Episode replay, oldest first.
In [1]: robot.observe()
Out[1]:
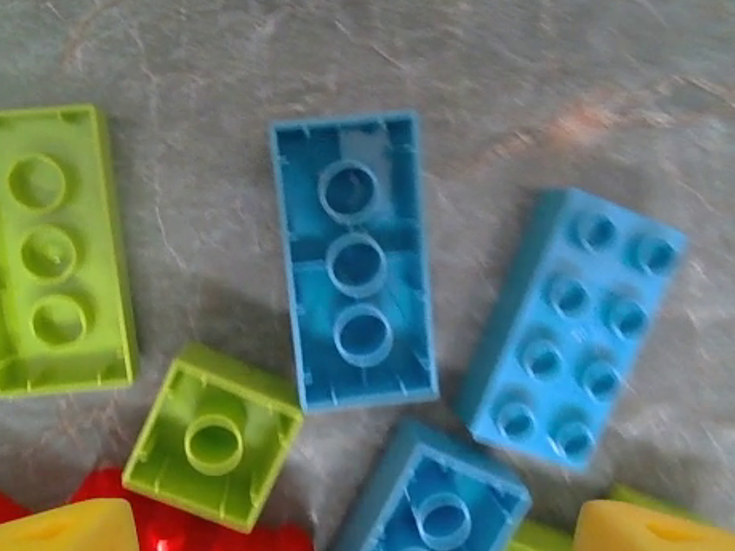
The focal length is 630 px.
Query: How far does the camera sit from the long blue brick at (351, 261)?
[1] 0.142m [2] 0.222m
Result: [1]
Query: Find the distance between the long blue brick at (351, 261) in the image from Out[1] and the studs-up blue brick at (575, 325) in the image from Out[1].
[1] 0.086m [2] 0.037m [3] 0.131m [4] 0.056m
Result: [4]
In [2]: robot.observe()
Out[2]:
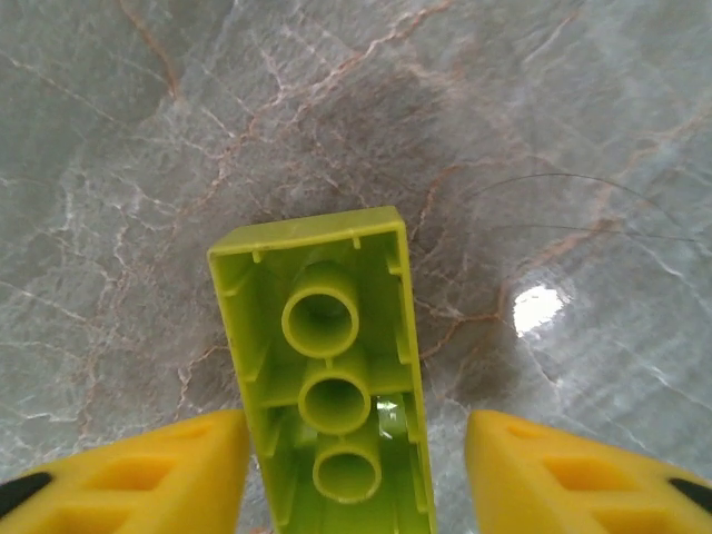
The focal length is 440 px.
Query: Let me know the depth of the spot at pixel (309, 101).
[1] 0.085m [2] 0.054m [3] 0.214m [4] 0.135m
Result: [1]
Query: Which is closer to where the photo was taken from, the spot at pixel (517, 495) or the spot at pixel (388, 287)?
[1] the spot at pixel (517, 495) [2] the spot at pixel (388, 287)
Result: [1]
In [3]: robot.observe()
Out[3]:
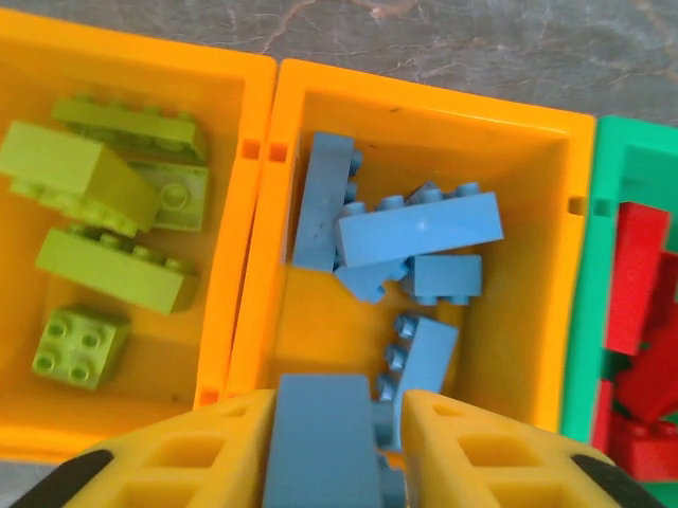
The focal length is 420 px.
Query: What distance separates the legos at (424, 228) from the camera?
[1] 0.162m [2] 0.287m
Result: [1]
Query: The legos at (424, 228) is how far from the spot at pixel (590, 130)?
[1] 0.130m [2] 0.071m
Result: [2]
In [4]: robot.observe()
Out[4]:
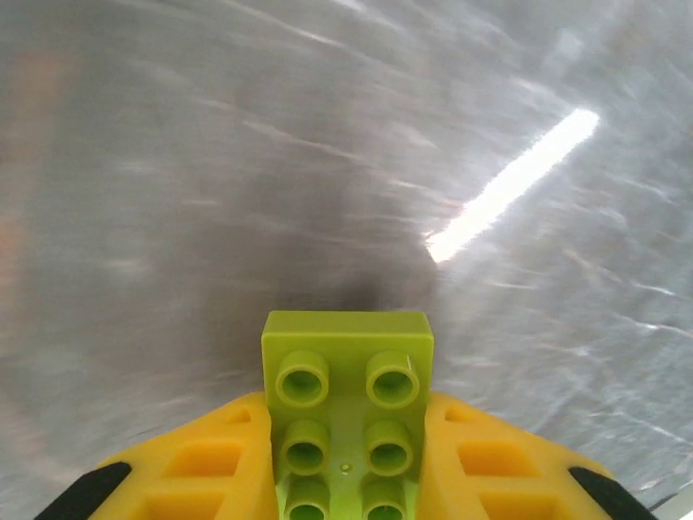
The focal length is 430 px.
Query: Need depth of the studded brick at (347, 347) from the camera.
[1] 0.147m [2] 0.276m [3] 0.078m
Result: [3]
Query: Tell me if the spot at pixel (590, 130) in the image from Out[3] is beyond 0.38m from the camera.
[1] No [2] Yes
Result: [1]
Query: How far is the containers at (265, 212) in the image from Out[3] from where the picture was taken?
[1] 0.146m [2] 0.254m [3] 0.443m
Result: [1]
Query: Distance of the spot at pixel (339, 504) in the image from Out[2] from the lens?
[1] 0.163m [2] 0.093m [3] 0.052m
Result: [2]
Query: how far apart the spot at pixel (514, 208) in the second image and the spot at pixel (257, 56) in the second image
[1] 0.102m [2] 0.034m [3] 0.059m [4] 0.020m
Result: [3]
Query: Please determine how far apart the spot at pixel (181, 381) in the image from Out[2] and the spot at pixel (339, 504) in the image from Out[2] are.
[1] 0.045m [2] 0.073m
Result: [1]
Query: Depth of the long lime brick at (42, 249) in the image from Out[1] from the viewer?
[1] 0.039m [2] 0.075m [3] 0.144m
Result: [3]
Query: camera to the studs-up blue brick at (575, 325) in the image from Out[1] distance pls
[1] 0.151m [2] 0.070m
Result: [1]
